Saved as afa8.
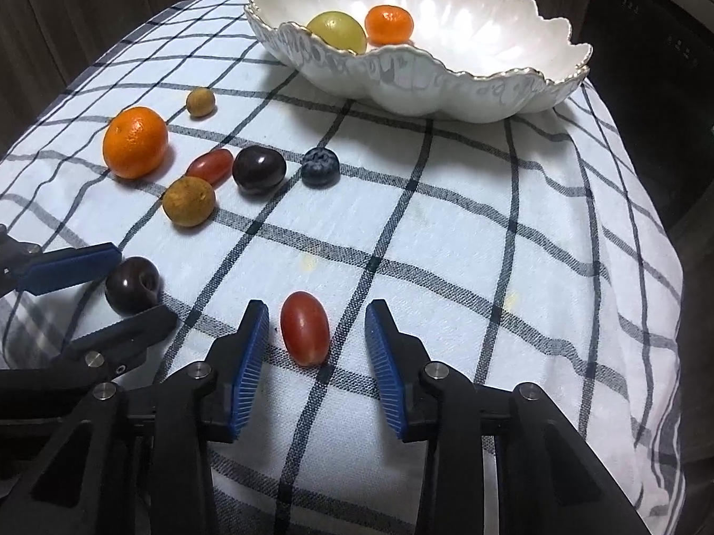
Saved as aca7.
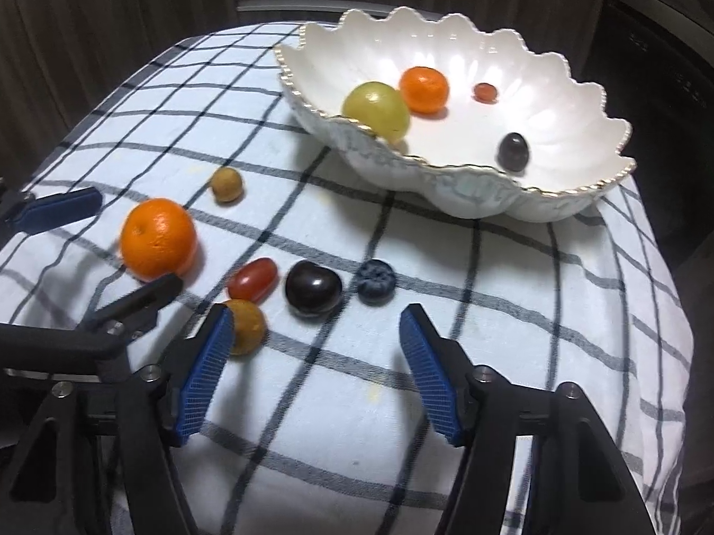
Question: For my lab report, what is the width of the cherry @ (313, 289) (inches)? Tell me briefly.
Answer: Around 1.0 inches, I'd say.

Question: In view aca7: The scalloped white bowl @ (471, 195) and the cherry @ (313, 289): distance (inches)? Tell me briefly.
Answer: I'd say 3.3 inches.

